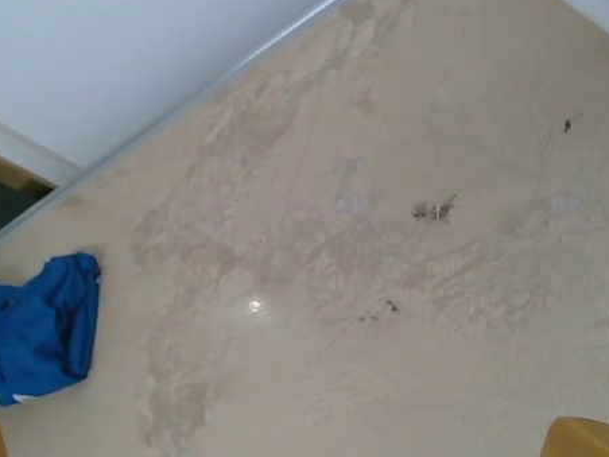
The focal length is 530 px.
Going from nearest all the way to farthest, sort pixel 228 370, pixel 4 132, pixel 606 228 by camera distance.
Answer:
pixel 606 228 < pixel 228 370 < pixel 4 132

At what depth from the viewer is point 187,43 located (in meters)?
0.67

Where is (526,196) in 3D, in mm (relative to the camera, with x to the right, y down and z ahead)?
(142, -20, 352)

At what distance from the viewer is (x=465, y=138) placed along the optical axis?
397 millimetres

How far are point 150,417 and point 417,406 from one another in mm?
254

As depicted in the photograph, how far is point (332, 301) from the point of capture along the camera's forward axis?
0.41m

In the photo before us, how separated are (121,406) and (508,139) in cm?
40.9

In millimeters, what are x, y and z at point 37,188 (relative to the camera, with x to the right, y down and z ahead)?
(-451, -68, 865)

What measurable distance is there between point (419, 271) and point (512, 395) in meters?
0.10

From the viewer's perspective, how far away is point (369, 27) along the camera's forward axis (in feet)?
1.66

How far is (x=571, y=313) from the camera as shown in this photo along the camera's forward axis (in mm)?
308

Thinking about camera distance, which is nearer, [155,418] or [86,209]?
[155,418]

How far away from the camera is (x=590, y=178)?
33.4 cm

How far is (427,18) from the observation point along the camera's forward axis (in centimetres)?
46.6

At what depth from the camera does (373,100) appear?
464 mm

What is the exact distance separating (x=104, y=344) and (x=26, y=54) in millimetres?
388

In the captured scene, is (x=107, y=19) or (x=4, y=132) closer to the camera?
(x=107, y=19)

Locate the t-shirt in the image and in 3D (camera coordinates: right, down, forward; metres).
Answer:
(23, 340), at (-0.302, 0.120, 0.544)
